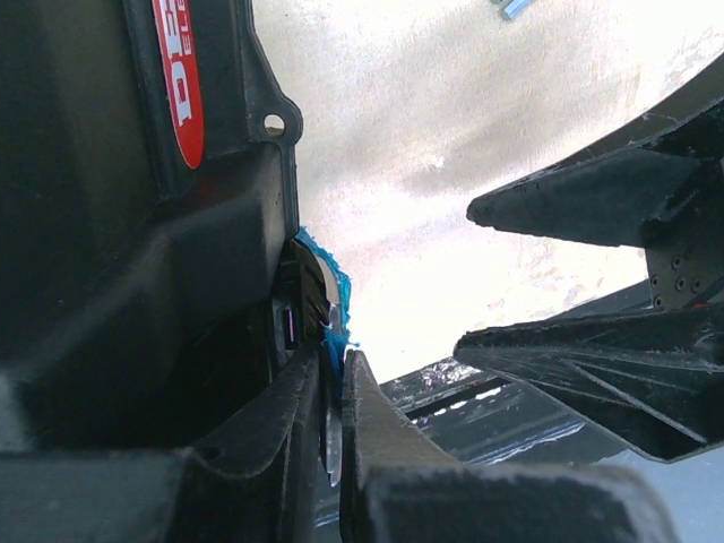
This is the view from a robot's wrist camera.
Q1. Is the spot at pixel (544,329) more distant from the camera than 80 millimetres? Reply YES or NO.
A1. YES

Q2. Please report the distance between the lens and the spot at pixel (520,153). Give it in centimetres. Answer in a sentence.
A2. The spot at pixel (520,153) lies at roughly 27.1 centimetres from the camera.

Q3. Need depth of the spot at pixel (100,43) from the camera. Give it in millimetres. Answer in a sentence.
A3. The range from the camera to the spot at pixel (100,43) is 89 millimetres.

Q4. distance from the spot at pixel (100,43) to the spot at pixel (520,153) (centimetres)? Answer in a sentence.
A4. Taking depth into account, the spot at pixel (100,43) and the spot at pixel (520,153) are 22.9 centimetres apart.

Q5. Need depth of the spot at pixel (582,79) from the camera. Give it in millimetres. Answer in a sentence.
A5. Measured from the camera, the spot at pixel (582,79) is 258 millimetres away.

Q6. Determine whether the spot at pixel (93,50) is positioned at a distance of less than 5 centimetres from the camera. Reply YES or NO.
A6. NO

